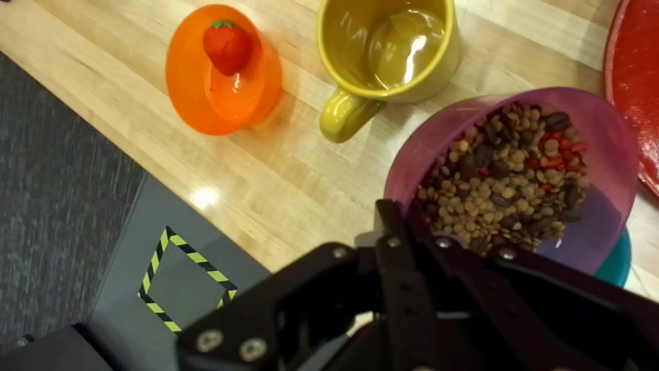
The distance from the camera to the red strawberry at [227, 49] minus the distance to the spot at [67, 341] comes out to -1783 mm.
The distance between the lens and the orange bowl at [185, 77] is 391 mm.
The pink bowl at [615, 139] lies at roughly 175 mm from the camera.
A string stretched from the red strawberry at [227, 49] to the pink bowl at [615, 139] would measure 310 mm.
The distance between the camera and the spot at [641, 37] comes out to 252 mm.
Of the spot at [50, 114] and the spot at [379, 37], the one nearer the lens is the spot at [379, 37].
